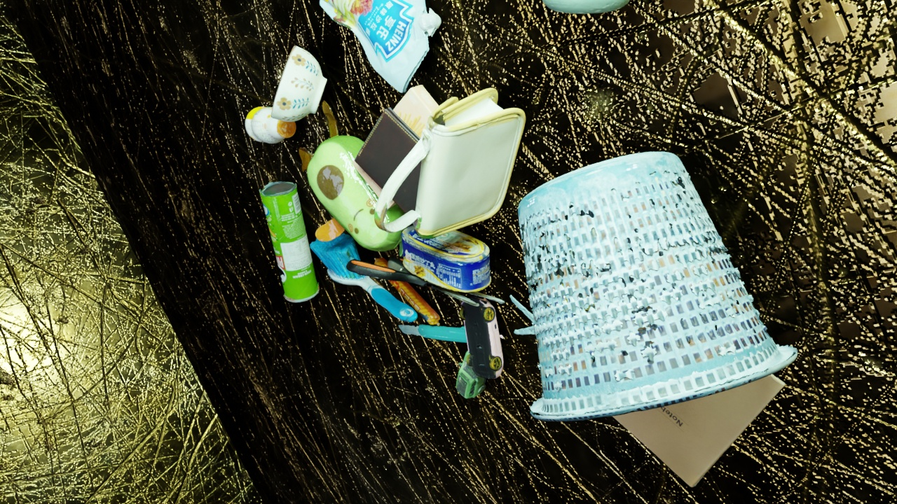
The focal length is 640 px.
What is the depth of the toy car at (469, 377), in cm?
98.2
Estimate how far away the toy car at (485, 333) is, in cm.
91.8
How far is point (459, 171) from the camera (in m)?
0.690
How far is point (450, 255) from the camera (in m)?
0.851
